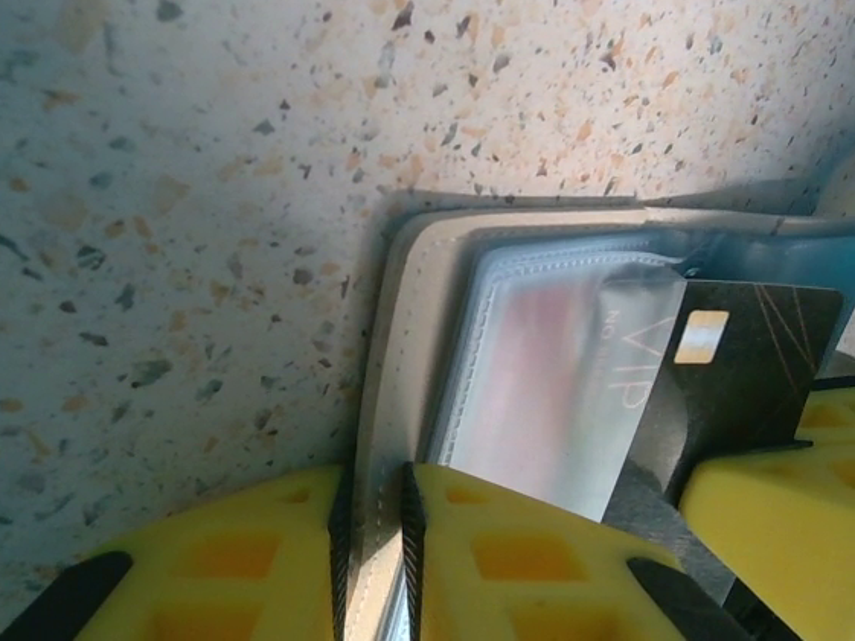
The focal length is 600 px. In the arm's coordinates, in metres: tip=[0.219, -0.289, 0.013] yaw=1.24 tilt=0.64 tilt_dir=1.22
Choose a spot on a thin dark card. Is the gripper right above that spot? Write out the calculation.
Thin dark card: pixel (752, 367)
Spot straight below the gripper: (378, 492)
Gap right in the picture ≈ 0.076 m
Gap up in the picture ≈ 0.003 m
Picture right, in the arm's axes = (cos(yaw), sin(yaw)) = (cos(1.24), sin(1.24)) = (0.325, 0.946)
Picture up, in the arm's axes = (-sin(yaw), cos(yaw)) = (-0.946, 0.325)
Move = gap right × picture right + gap up × picture up = 0.076 × (0.325, 0.946) + 0.003 × (-0.946, 0.325) = (0.022, 0.073) m
Goal = tip + move = (0.219, -0.289) + (0.022, 0.073) = (0.241, -0.216) m
Length of the move = √(0.022² + 0.073²) = 0.076 m
Lined up (within 0.02 m)? 0.076 ≥ 0.02, so no
